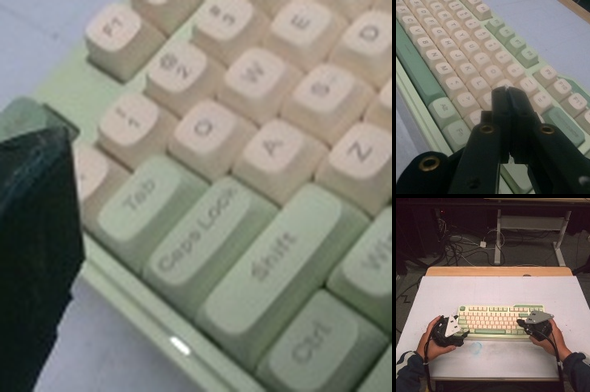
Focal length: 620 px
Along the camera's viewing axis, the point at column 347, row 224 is 0.175 m out.
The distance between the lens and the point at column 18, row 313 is 0.089 m.
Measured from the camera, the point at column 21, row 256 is 0.090 m away.
